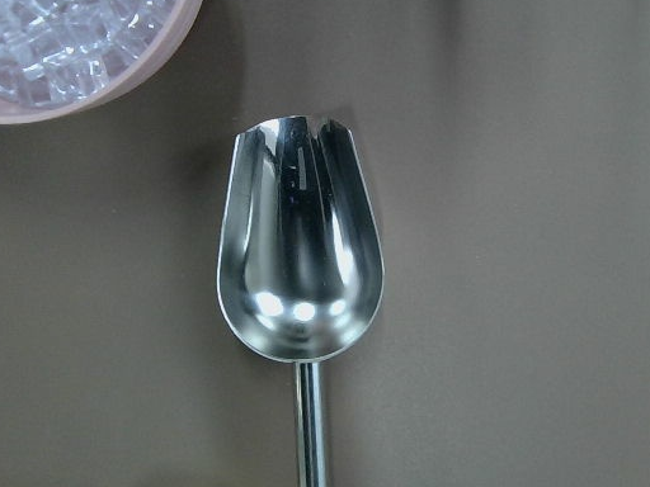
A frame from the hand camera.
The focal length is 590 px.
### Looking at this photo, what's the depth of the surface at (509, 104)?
It's 14.0 inches away.

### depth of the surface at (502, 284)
It's roughly 14.6 inches from the lens.

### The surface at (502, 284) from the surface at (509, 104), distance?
~4.5 inches

